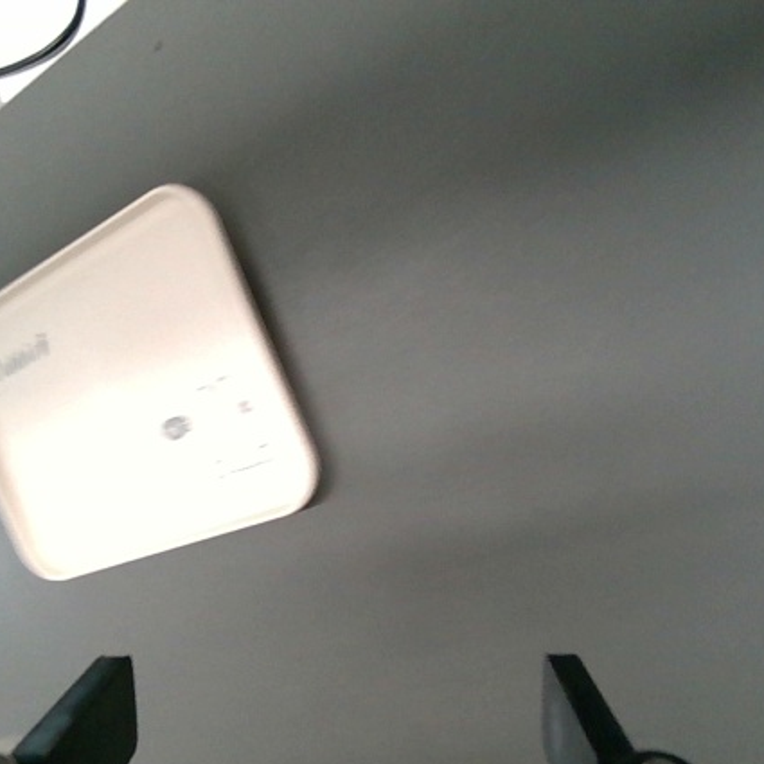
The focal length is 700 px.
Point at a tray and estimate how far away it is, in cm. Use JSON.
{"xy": [126, 383], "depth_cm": 49.6}
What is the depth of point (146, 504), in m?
0.52
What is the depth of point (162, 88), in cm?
42.3
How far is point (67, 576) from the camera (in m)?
0.57
